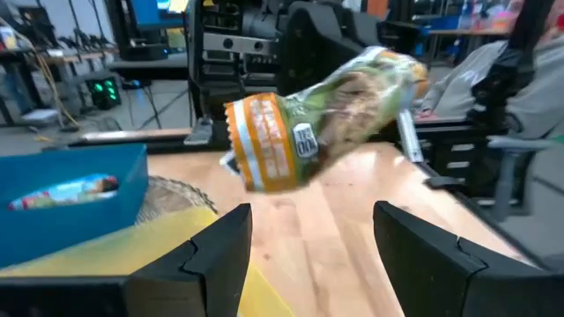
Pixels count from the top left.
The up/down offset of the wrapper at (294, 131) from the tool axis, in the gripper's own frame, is 27 millimeters up.
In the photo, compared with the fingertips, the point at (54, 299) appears lower.
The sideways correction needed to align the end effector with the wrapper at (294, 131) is 6 millimeters left.
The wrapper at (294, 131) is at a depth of 114 millimeters.
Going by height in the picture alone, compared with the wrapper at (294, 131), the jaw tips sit lower.
